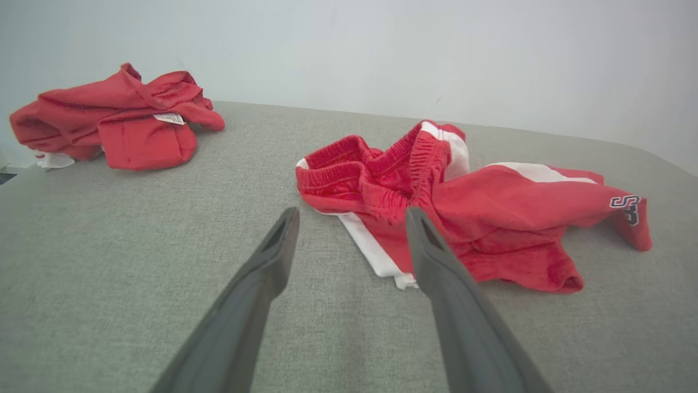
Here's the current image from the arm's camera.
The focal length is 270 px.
Operator: Is it more than 36 cm from the camera to pixel [342, 352]? Yes or no?
Robot: No.
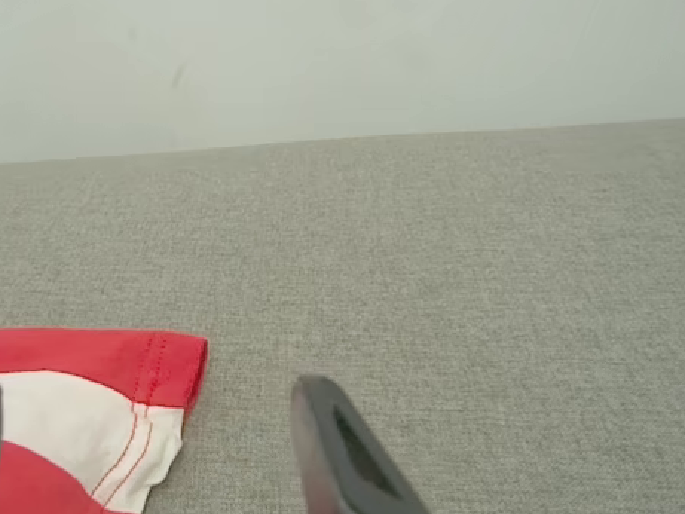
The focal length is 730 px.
Operator: Is it more than 73 cm from the camera to pixel [274, 284]? Yes or no?
Robot: No.
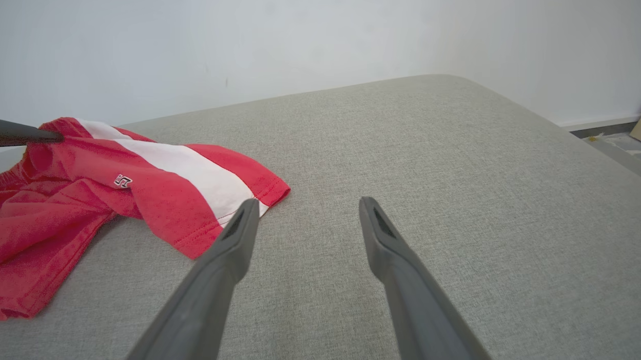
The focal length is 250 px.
Operator: Is it more than 40 cm from the camera to pixel [305, 51]? Yes or no?
Robot: Yes.
